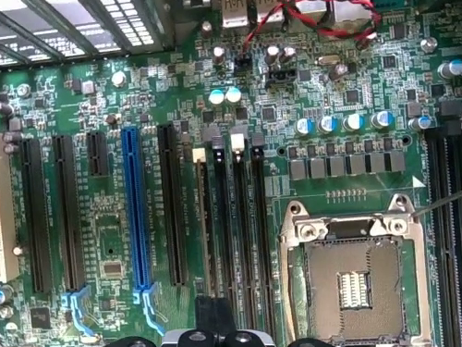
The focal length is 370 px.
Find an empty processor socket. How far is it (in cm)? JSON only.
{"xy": [352, 281], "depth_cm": 20.0}
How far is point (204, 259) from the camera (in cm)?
20.7
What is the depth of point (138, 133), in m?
0.208
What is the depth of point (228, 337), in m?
0.102
